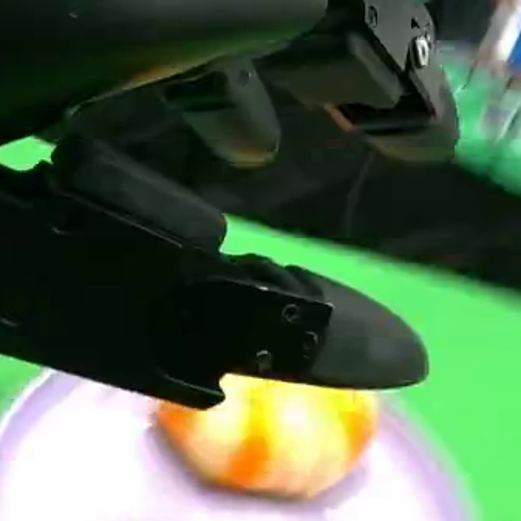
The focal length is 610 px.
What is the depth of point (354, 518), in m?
0.26
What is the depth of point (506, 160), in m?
0.91
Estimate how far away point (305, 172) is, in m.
0.87
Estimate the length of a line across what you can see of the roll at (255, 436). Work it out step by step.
True span ≈ 9.7 cm
Edge pixels: (155, 424), (367, 450)
Span in the image = √((367 - 155)² + (450 - 424)²) = 214 px
